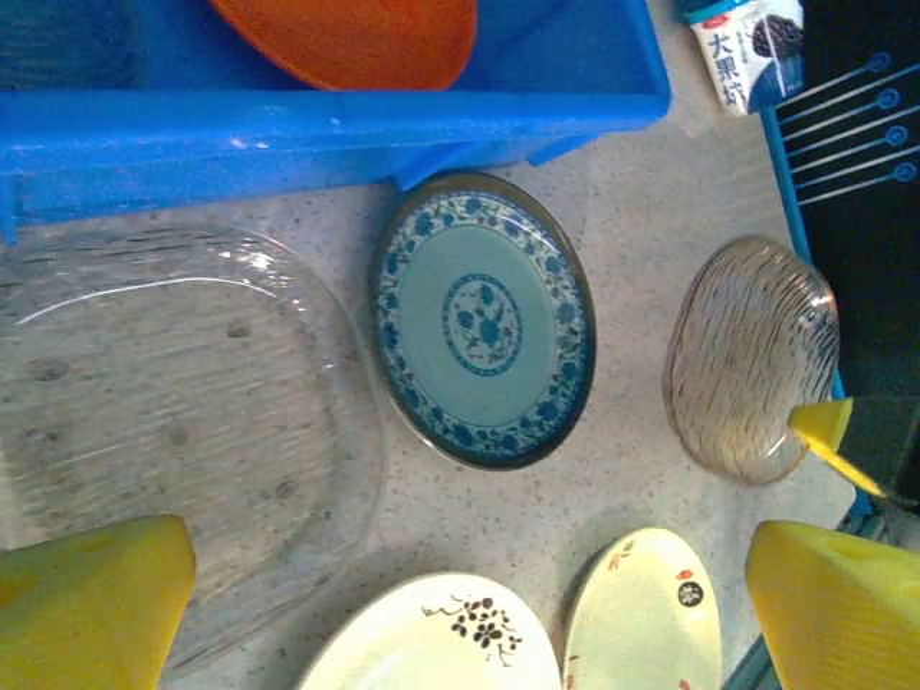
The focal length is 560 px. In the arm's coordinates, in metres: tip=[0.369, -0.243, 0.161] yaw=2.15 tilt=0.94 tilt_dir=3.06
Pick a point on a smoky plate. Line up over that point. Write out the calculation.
Smoky plate: pixel (158, 417)
Going straight down, the gripper lands at: (214, 503)
Offset right in the picture ≈ -0.022 m
Offset up in the picture ≈ 0.031 m
Picture right, in the arm's axes = (cos(yaw), sin(yaw)) = (cos(2.15), sin(2.15)) = (-0.547, 0.837)
Picture up, in the arm's axes = (-sin(yaw), cos(yaw)) = (-0.837, -0.547)
Move = offset right · picture right + offset up · picture up = -0.022 · (-0.547, 0.837) + 0.031 · (-0.837, -0.547) = (-0.014, -0.035) m
New position = tip + move = (0.369, -0.243) + (-0.014, -0.035) = (0.355, -0.278) m
Length of the move = √((-0.014)² + (-0.035)²) = 0.038 m
Lined up before moving (within 0.02 m)? 0.038 ≥ 0.02, so no
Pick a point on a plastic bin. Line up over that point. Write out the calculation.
Plastic bin: pixel (331, 122)
Going straight down, the gripper lands at: (214, 503)
Offset right in the picture ≈ -0.008 m, ignoring height (the point only appears right of the landing spot because of the viewpoint)
Offset up in the picture ≈ 0.101 m
Picture right, in the arm's axes = (cos(yaw), sin(yaw)) = (cos(2.15), sin(2.15)) = (-0.547, 0.837)
Picture up, in the arm's axes = (-sin(yaw), cos(yaw)) = (-0.837, -0.547)
Move = offset right · picture right + offset up · picture up = -0.008 · (-0.547, 0.837) + 0.101 · (-0.837, -0.547) = (-0.080, -0.062) m
New position = tip + move = (0.369, -0.243) + (-0.080, -0.062) = (0.289, -0.305) m
Length of the move = √((-0.080)² + (-0.062)²) = 0.101 m
Lined up before moving (within 0.02 m)? 0.101 ≥ 0.02, so no
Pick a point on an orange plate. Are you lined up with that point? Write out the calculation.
Orange plate: pixel (352, 29)
Going straight down, the gripper lands at: (214, 503)
Offset right in the picture ≈ 0.036 m
Offset up in the picture ≈ 0.213 m
Picture right, in the arm's axes = (cos(yaw), sin(yaw)) = (cos(2.15), sin(2.15)) = (-0.547, 0.837)
Picture up, in the arm's axes = (-sin(yaw), cos(yaw)) = (-0.837, -0.547)
Move = offset right · picture right + offset up · picture up = 0.036 · (-0.547, 0.837) + 0.213 · (-0.837, -0.547) = (-0.198, -0.086) m
New position = tip + move = (0.369, -0.243) + (-0.198, -0.086) = (0.171, -0.329) m
Length of the move = √((-0.198)² + (-0.086)²) = 0.216 m
Lined up (within 0.02 m)? 0.216 ≥ 0.02, so no
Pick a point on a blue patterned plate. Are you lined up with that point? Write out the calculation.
Blue patterned plate: pixel (486, 338)
Going straight down, the gripper lands at: (214, 503)
Offset right in the picture ≈ 0.127 m
Offset up in the picture ≈ 0.081 m
Picture right, in the arm's axes = (cos(yaw), sin(yaw)) = (cos(2.15), sin(2.15)) = (-0.547, 0.837)
Picture up, in the arm's axes = (-sin(yaw), cos(yaw)) = (-0.837, -0.547)
Move = offset right · picture right + offset up · picture up = 0.127 · (-0.547, 0.837) + 0.081 · (-0.837, -0.547) = (-0.137, 0.062) m
New position = tip + move = (0.369, -0.243) + (-0.137, 0.062) = (0.232, -0.181) m
Length of the move = √((-0.137)² + 0.062²) = 0.150 m
Lined up (within 0.02 m)? 0.150 ≥ 0.02, so no
